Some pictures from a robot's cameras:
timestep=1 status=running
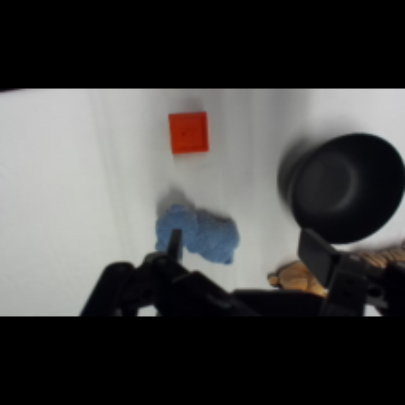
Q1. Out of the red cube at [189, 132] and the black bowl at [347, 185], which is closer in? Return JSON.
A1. {"result": "red cube"}

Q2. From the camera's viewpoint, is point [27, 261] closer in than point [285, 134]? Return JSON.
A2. {"result": false}

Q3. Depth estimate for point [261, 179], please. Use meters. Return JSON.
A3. {"result_m": 0.389}

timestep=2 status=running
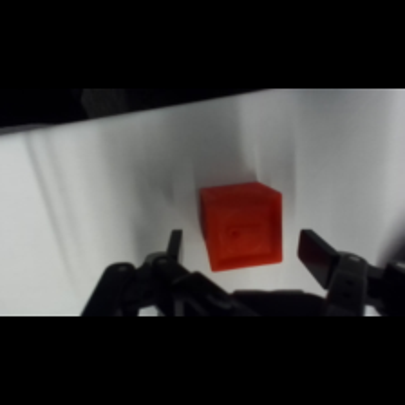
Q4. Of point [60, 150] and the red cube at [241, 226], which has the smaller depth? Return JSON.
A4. {"result": "red cube at [241, 226]"}

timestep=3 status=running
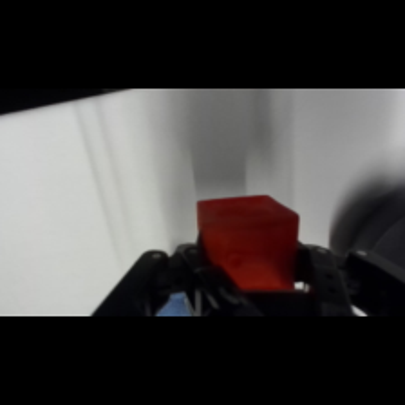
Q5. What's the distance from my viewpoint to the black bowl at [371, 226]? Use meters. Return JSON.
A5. {"result_m": 0.224}

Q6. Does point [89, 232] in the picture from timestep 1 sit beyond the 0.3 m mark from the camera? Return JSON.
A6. {"result": true}

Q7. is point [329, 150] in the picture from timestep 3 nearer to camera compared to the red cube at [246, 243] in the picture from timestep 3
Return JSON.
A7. {"result": false}

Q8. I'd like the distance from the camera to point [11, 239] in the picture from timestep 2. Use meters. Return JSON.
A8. {"result_m": 0.201}

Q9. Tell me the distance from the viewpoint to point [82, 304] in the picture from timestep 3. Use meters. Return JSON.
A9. {"result_m": 0.311}

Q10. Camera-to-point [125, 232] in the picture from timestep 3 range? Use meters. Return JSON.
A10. {"result_m": 0.273}

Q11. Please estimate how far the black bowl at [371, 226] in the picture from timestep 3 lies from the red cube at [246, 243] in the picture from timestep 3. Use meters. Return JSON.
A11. {"result_m": 0.184}

